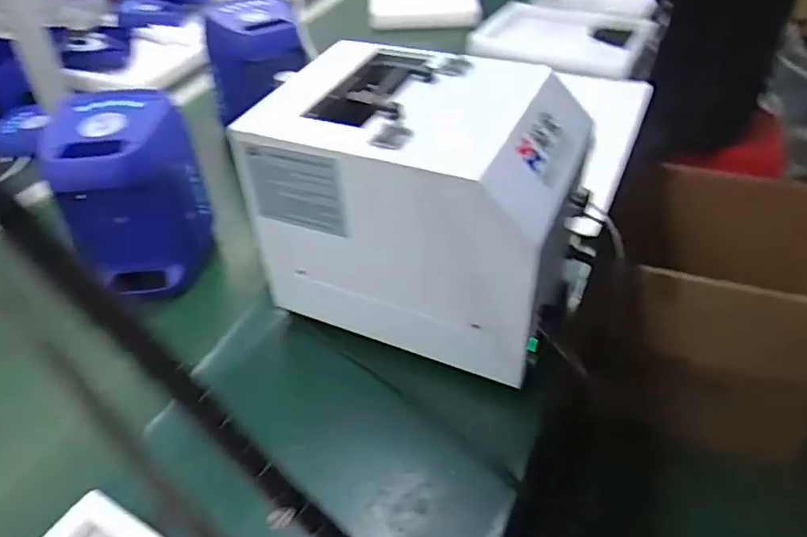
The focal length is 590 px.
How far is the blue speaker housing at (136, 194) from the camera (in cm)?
81.3
